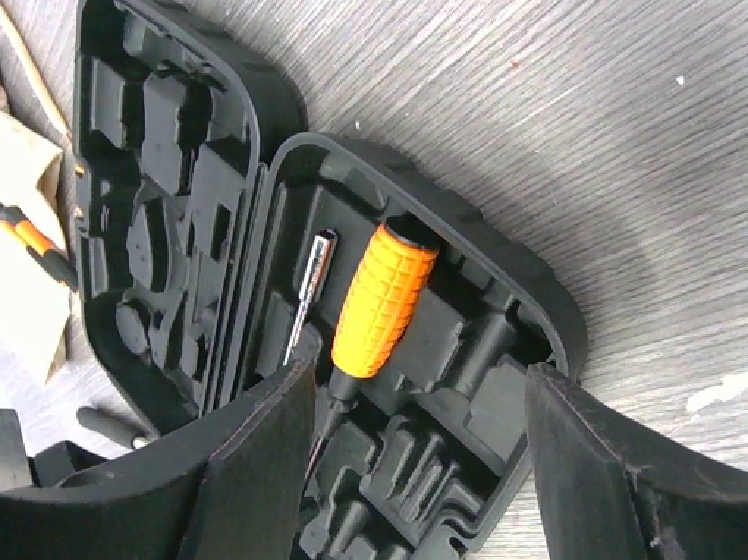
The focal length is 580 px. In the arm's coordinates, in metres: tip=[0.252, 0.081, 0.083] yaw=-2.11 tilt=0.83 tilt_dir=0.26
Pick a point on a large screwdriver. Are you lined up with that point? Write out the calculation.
Large screwdriver: pixel (396, 266)
Spot straight below the gripper: (537, 306)
Error right in the picture: about -0.046 m
Error up in the picture: about 0.011 m
Picture right, in the arm's axes = (cos(yaw), sin(yaw)) = (cos(-2.11), sin(-2.11)) = (-0.513, -0.858)
Picture up, in the arm's axes = (-sin(yaw), cos(yaw)) = (0.858, -0.513)
Move = error right * picture right + error up * picture up = -0.046 * (-0.513, -0.858) + 0.011 * (0.858, -0.513) = (0.033, 0.034) m
New position = tip + move = (0.252, 0.081) + (0.033, 0.034) = (0.285, 0.115) m
Distance to move = sqrt(0.033^2 + 0.034^2) = 0.047 m
Lined up (within 0.02 m)? 0.047 >= 0.02, so no
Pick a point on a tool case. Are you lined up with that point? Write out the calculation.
Tool case: pixel (207, 192)
Spot straight below the gripper: (537, 306)
Error right in the picture: about -0.161 m
Error up in the picture: about 0.027 m
Picture right, in the arm's axes = (cos(yaw), sin(yaw)) = (cos(-2.11), sin(-2.11)) = (-0.513, -0.858)
Picture up, in the arm's axes = (-sin(yaw), cos(yaw)) = (0.858, -0.513)
Move = error right * picture right + error up * picture up = -0.161 * (-0.513, -0.858) + 0.027 * (0.858, -0.513) = (0.106, 0.124) m
New position = tip + move = (0.252, 0.081) + (0.106, 0.124) = (0.358, 0.205) m
Distance to move = sqrt(0.106^2 + 0.124^2) = 0.163 m
Lined up (within 0.02 m)? 0.163 >= 0.02, so no
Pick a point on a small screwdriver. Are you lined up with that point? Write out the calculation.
Small screwdriver: pixel (9, 216)
Spot straight below the gripper: (537, 306)
Error right in the picture: about -0.443 m
Error up in the picture: about -0.013 m (measured parallel to the ground, though from here the point appears above the landing spot)
Picture right, in the arm's axes = (cos(yaw), sin(yaw)) = (cos(-2.11), sin(-2.11)) = (-0.513, -0.858)
Picture up, in the arm's axes = (-sin(yaw), cos(yaw)) = (0.858, -0.513)
Move = error right * picture right + error up * picture up = -0.443 * (-0.513, -0.858) + (-0.013) * (0.858, -0.513) = (0.216, 0.387) m
New position = tip + move = (0.252, 0.081) + (0.216, 0.387) = (0.468, 0.468) m
Distance to move = sqrt(0.216^2 + 0.387^2) = 0.443 m
Lined up (within 0.02 m)? 0.443 >= 0.02, so no
